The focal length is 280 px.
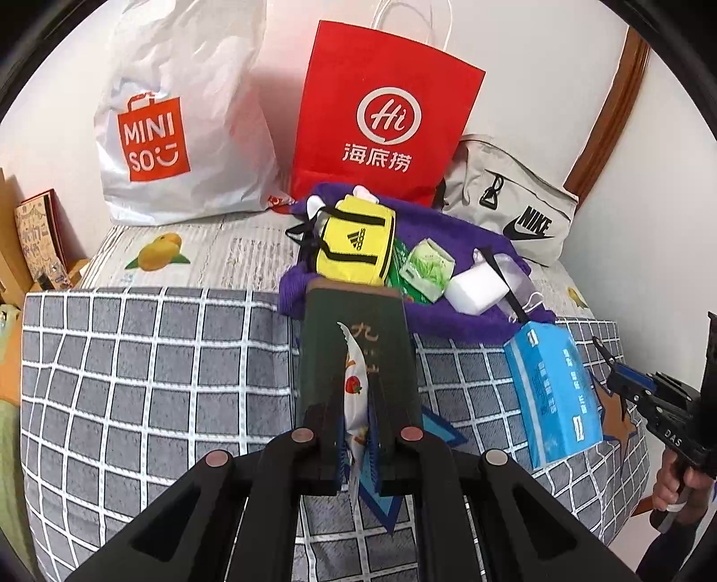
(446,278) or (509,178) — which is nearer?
(446,278)

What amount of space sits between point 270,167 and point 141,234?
0.645 feet

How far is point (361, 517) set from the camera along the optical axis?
0.162m

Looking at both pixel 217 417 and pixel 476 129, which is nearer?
pixel 217 417

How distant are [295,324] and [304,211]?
14.5 cm

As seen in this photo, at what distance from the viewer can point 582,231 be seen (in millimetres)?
550

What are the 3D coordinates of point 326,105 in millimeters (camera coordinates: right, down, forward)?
(-35, -258, 274)

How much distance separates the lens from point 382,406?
3.75 inches

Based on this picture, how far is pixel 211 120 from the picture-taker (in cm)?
19.0

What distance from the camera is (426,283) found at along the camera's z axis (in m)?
0.288

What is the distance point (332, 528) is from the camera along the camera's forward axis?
0.152 m

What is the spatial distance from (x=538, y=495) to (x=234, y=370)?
0.211 metres

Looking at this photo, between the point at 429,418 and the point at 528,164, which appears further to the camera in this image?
the point at 528,164

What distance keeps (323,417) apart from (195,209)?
0.306m

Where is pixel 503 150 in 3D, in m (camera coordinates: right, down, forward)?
(0.252, -0.271, 0.357)

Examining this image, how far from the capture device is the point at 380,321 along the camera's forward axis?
0.200 m

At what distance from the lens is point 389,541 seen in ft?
0.497

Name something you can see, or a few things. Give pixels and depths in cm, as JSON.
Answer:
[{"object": "white logo", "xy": [381, 121], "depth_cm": 29.6}, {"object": "green-and-white tissue pack", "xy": [428, 268], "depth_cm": 29.6}, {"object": "bed sheet", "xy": [215, 255], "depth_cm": 28.2}, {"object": "fuzzy purple cloth", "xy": [448, 313], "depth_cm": 25.9}, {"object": "white grid", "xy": [148, 367], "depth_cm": 18.3}, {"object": "sky-blue plastic tissue pack", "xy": [554, 394], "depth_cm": 20.9}]
